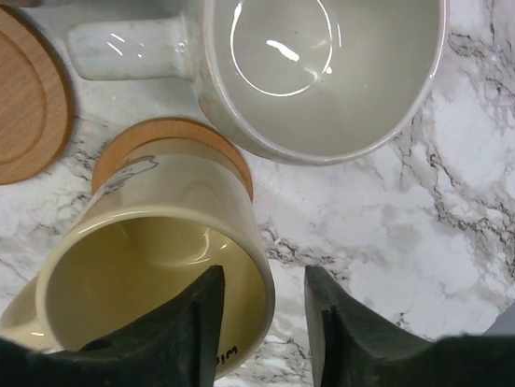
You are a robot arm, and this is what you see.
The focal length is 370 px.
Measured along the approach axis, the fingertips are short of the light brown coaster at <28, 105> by 0.079 metres.
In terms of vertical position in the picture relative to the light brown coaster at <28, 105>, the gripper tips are further down.
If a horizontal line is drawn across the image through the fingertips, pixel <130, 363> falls below it.
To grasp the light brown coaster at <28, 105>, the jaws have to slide left.
